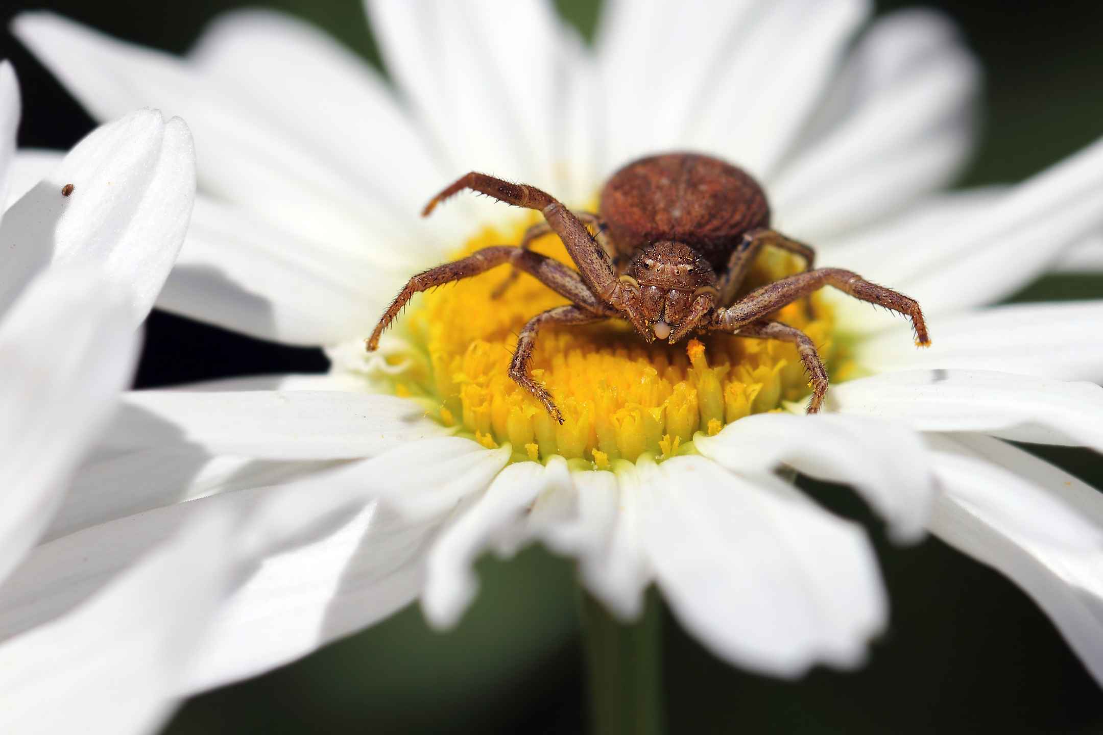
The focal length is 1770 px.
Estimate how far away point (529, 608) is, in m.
0.066
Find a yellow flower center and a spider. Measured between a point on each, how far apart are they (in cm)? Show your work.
Yellow flower center: pixel (598, 369), depth: about 5.2 cm
Spider: pixel (657, 264), depth: about 5.4 cm
Difference across the image: about 0.4 cm
Depth difference = 5.4 - 5.2 = 0.2 cm
Total distance = sqrt(difference across the image^2 + depth difference^2) = sqrt(0.4^2 + 0.2^2) = 0.4 cm
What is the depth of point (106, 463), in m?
0.048
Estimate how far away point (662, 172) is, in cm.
5.7
